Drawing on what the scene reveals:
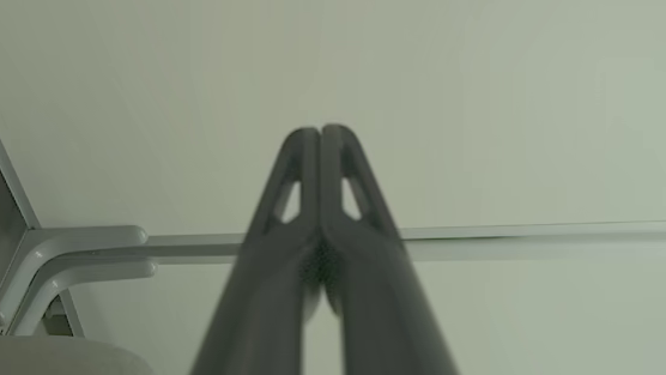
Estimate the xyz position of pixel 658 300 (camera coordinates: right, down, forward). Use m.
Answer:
(0.551, 0.189, 1.017)

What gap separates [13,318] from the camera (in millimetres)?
925

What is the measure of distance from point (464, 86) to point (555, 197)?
0.842 ft

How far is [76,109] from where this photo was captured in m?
0.775

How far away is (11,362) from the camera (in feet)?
2.251

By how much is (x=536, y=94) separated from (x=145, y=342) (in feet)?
2.728

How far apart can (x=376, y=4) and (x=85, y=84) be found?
0.390 m

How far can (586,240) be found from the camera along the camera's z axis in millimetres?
934

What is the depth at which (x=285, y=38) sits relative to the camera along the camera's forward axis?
705 mm

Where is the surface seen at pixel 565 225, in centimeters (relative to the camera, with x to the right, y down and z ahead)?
(36.4, 5.8, 92.8)

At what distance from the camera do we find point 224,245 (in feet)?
3.167

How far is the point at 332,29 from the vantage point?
69.6 cm

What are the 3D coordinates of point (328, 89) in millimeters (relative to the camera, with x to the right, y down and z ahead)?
(-5, -130, 757)

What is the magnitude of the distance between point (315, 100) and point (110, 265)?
471 mm

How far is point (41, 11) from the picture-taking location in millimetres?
676

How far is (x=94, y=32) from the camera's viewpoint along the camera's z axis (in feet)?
2.281
